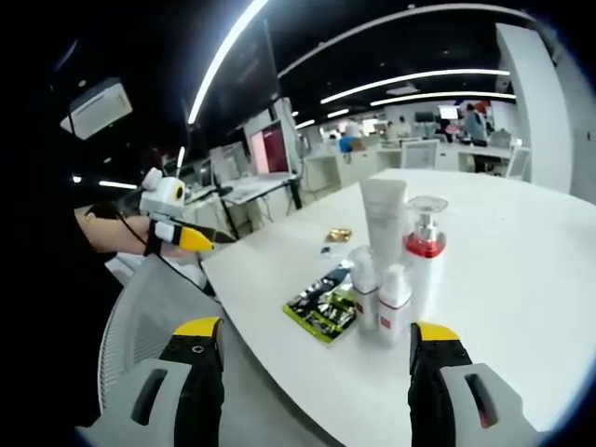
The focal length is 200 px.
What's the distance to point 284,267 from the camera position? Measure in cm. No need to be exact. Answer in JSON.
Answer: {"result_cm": 43}
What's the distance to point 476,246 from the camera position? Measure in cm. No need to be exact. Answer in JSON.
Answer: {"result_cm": 30}
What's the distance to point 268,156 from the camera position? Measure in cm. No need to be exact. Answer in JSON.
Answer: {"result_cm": 83}
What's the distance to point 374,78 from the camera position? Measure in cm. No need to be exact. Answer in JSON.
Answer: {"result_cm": 340}
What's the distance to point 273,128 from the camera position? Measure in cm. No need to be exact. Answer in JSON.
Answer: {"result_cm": 72}
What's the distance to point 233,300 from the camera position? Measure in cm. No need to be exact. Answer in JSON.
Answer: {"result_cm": 36}
